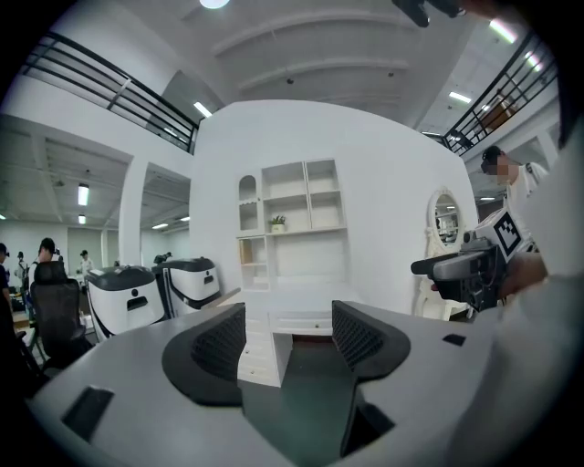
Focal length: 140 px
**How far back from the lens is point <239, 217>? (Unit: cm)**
122.5 cm

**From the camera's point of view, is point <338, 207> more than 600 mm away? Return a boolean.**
true

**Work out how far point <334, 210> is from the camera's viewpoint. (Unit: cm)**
133.8 cm

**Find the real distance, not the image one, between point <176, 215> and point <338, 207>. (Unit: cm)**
486.0 cm

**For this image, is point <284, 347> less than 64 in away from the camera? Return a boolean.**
true

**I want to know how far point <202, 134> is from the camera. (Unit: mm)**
1922 mm

